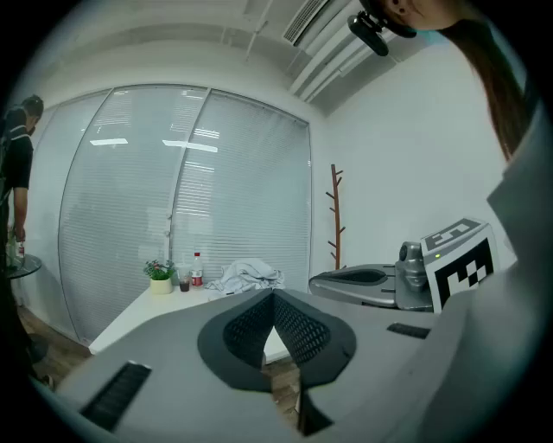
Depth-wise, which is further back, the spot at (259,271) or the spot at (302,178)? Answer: spot at (302,178)
